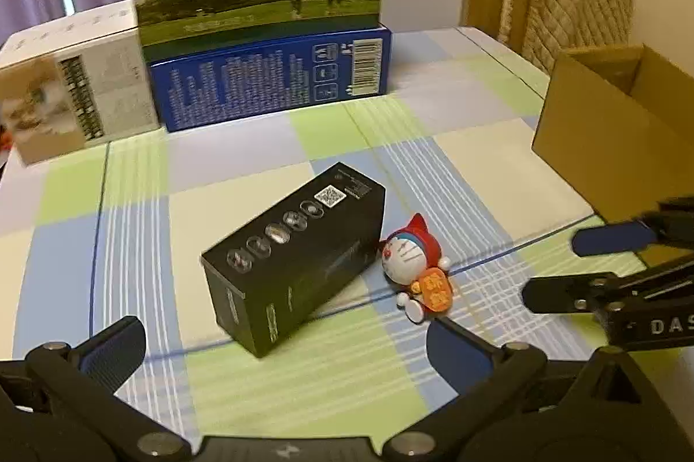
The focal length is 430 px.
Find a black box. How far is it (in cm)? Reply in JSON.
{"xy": [293, 254], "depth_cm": 25.7}
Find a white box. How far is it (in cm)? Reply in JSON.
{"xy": [73, 98], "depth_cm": 42.8}
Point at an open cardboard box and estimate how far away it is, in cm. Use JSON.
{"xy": [646, 138], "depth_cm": 28.1}
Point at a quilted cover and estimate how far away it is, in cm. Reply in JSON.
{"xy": [570, 6], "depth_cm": 65.1}
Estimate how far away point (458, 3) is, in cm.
70.0
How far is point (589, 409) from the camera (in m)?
0.058
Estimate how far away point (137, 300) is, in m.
0.329
